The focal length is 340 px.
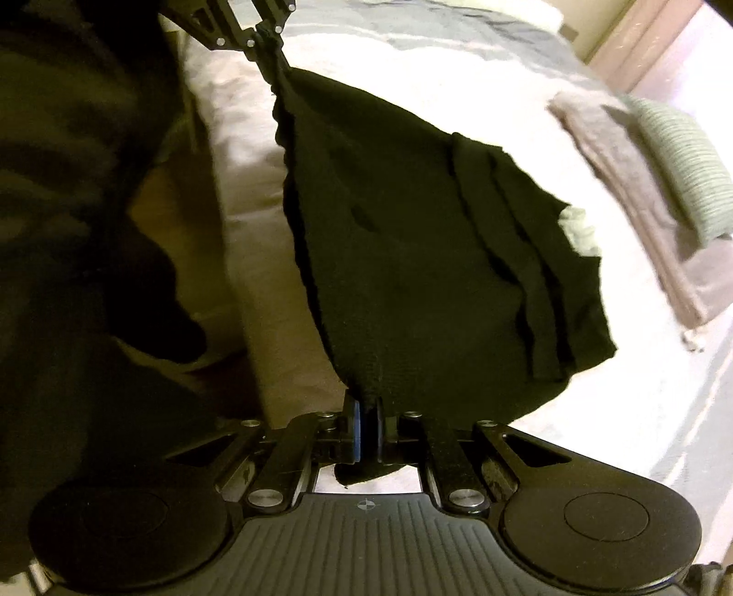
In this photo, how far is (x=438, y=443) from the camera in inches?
3.18

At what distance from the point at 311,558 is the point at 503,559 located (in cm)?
3.0

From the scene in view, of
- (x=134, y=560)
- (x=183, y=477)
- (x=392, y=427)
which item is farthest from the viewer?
(x=392, y=427)

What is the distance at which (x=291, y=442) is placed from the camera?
0.263ft

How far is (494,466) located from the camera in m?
0.071

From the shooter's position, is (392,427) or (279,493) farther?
(392,427)

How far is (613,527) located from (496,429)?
0.153 feet

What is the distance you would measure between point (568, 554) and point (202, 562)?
5.8cm

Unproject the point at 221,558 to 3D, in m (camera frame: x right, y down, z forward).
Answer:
(-0.023, 0.037, 0.039)

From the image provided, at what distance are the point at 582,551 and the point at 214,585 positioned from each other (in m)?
0.057

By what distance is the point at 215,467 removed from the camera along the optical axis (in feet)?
0.212

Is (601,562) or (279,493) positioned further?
(279,493)

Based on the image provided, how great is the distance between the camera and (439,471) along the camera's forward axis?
67mm

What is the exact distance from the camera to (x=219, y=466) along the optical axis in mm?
65

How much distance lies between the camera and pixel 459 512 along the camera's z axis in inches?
2.12

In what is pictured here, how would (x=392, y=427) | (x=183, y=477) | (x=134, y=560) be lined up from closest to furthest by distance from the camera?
(x=134, y=560) → (x=183, y=477) → (x=392, y=427)

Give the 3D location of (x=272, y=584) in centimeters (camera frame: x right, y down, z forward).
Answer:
(-1.4, 3.8, 3.6)

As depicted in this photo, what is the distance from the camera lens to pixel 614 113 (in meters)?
0.578

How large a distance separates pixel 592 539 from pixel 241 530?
0.060 m

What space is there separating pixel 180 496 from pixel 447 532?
0.164 ft

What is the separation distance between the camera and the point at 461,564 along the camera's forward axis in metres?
0.041

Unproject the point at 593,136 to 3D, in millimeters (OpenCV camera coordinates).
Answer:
(549, -447, 626)
